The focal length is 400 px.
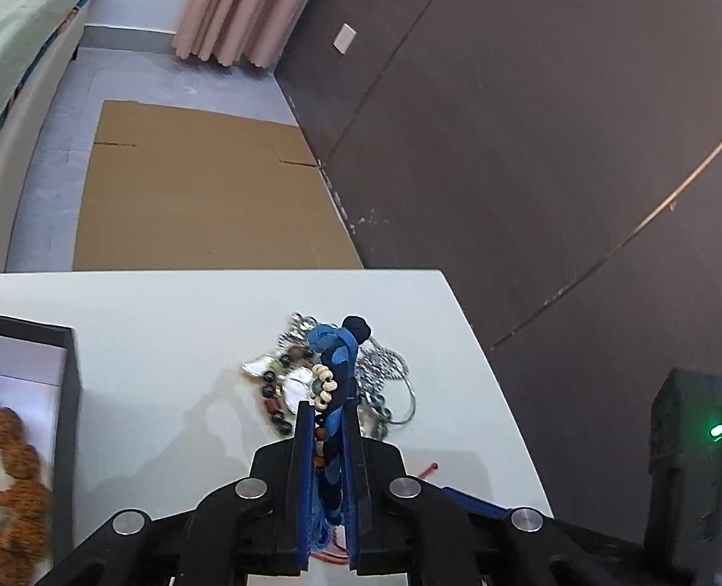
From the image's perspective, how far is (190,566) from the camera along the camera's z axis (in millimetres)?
50

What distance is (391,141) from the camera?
3.124 ft

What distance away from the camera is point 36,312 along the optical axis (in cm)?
16.1

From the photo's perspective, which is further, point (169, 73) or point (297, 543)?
point (169, 73)

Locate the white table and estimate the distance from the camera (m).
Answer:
(169,345), 0.196 m

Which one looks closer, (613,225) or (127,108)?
(613,225)

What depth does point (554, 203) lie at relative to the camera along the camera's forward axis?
61.9cm

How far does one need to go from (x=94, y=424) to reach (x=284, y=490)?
0.134 m

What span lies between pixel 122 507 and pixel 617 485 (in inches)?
26.77

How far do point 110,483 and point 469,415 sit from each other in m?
0.241

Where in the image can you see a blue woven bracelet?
(334, 374)

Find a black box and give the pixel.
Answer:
(69,390)

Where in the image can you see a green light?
(718, 431)

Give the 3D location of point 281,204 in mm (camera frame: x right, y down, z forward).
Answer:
(-209, -238, 1024)

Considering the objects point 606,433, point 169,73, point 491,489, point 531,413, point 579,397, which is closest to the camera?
point 491,489

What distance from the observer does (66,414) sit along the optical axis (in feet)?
0.367

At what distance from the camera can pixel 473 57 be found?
2.394 feet

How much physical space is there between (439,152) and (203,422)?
790 mm

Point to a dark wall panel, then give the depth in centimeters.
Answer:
[581,126], 56.3 centimeters

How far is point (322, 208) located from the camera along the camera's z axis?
109.9 cm

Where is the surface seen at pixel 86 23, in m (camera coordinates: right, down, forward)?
(-0.999, -1.060, 0.966)

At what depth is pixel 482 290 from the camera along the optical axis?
0.747 meters
